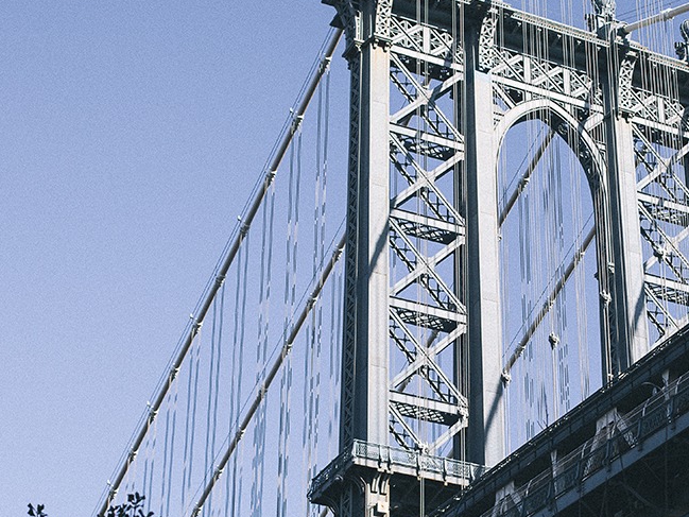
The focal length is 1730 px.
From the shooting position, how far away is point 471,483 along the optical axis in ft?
153

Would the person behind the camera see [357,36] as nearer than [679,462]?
No

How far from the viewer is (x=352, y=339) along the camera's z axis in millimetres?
51014

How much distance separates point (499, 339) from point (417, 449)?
15.2ft

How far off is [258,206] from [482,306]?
2718cm

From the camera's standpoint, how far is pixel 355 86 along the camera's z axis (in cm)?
5588

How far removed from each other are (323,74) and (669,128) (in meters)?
16.1

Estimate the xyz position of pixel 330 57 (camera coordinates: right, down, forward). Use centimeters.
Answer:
(-55, -806, 6960)

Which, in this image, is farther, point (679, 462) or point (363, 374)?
point (363, 374)

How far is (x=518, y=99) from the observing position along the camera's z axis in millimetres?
58107

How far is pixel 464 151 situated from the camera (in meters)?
55.1

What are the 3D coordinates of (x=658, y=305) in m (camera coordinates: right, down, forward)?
(10.33, 1.53, 56.42)

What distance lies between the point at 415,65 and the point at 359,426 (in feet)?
45.0

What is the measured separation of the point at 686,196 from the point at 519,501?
2191 centimetres

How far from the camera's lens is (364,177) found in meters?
53.2

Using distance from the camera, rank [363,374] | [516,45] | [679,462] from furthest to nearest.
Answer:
[516,45] → [363,374] → [679,462]

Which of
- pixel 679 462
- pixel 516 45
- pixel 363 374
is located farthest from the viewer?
pixel 516 45

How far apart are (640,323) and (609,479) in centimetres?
1838

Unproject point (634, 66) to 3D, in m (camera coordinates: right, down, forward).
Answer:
(10.17, -6.74, 60.40)

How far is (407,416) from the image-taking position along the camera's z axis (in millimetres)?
50544

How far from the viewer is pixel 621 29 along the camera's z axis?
59.9 meters

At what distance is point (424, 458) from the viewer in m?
48.8
